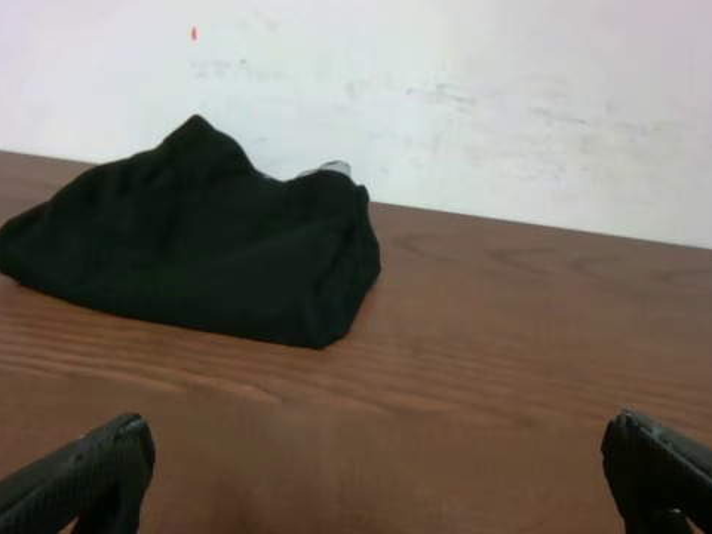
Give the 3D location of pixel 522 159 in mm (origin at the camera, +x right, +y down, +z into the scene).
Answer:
(207, -133, 586)

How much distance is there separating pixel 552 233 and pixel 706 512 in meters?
0.589

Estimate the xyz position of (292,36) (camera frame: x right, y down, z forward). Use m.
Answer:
(-0.068, -0.252, 0.528)

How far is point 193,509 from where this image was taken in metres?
0.252

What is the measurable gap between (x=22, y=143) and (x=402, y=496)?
61.1cm

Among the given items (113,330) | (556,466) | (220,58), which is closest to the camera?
(556,466)

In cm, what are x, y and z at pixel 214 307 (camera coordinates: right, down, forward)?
(-10.3, 3.0, 35.9)

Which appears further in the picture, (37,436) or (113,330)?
(113,330)

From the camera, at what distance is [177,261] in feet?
1.292

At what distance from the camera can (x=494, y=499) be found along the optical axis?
0.905 feet

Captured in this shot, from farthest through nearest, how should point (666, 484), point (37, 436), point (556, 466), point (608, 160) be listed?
point (608, 160)
point (556, 466)
point (37, 436)
point (666, 484)

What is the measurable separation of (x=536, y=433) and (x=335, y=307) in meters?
0.169

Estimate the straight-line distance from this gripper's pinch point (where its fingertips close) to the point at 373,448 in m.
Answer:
0.217

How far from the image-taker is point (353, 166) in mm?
600

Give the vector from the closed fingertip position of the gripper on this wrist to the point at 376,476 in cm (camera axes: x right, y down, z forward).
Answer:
(0.8, 8.9, 18.6)

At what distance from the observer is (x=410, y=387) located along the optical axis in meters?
0.346

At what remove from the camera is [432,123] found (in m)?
0.570

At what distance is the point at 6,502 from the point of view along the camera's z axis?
6.4 cm

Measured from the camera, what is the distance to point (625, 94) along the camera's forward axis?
54.4 centimetres

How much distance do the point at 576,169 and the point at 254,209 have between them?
1.304 feet

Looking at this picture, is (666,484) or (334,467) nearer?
(666,484)

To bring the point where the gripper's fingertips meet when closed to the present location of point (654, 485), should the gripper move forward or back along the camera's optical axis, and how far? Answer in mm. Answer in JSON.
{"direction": "back", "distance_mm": 20}

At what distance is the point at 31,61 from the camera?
55.3 cm

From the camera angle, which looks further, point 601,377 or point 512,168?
point 512,168

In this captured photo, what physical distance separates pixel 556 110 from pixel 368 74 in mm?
225

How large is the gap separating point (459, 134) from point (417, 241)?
14.5 cm

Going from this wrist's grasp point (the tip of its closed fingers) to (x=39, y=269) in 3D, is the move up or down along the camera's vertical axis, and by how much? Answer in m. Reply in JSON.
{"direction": "up", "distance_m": 0.032}
